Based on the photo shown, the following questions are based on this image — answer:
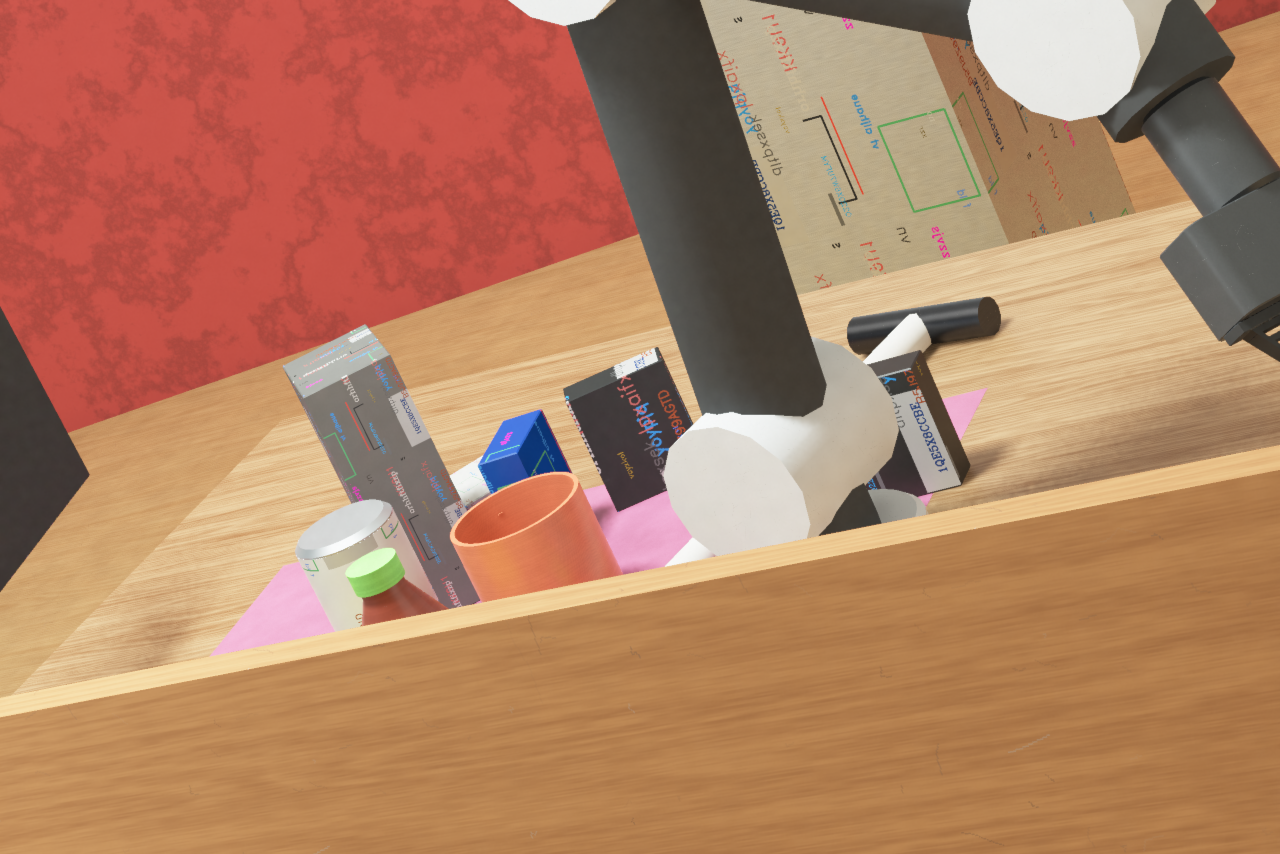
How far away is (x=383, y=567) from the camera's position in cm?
182.1

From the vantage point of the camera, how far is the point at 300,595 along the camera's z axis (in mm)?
2347

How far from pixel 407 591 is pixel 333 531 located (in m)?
0.233

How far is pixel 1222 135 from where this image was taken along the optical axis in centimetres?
168.7

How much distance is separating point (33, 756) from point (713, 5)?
1.889 m

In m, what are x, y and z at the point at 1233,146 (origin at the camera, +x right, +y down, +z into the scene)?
(0.299, -0.141, 1.685)

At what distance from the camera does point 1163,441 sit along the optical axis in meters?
1.970

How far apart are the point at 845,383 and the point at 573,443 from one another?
50.4 centimetres

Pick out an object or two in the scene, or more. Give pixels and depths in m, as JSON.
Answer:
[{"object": "box", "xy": [630, 425], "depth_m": 2.215}]

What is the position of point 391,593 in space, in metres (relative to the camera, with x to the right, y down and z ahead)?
(-0.136, 0.091, 1.827)

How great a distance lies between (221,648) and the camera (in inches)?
91.27

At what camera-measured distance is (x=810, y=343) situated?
6.225ft

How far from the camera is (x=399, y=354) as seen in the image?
532.3cm

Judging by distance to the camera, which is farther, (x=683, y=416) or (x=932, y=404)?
(x=683, y=416)

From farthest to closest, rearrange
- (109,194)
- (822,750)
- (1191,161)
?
(109,194) → (1191,161) → (822,750)

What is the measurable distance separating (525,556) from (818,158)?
1361 millimetres

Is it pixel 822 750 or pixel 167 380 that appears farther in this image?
pixel 167 380

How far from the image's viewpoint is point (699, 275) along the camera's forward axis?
1.848m
